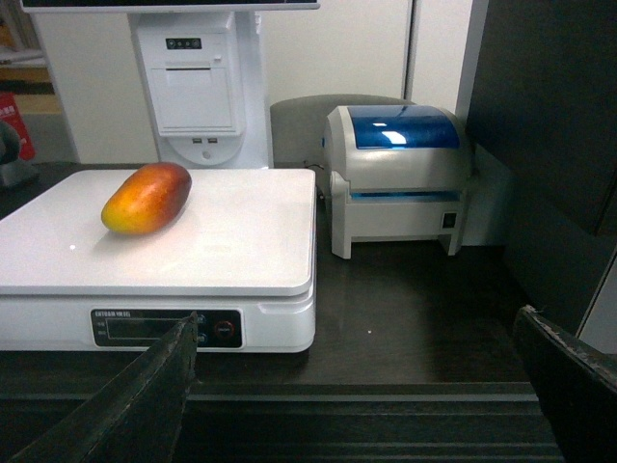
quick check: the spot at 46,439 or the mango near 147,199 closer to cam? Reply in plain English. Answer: The closer one is the spot at 46,439.
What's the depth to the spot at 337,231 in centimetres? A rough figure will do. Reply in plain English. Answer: Close to 51 centimeters.
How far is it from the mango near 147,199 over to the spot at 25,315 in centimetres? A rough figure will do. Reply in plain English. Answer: My estimate is 15 centimeters.
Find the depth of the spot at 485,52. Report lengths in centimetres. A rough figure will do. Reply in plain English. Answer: I'd say 42 centimeters.
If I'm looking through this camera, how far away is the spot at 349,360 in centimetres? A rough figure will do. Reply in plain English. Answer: 38 centimeters.
